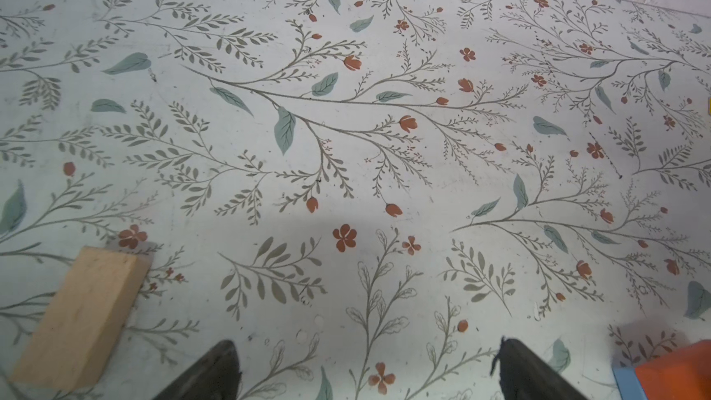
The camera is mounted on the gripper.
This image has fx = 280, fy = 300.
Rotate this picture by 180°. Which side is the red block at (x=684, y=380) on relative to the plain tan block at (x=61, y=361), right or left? Left.
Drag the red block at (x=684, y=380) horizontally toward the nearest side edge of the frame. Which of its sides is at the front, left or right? Right.
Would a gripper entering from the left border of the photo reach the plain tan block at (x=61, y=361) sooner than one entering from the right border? Yes.
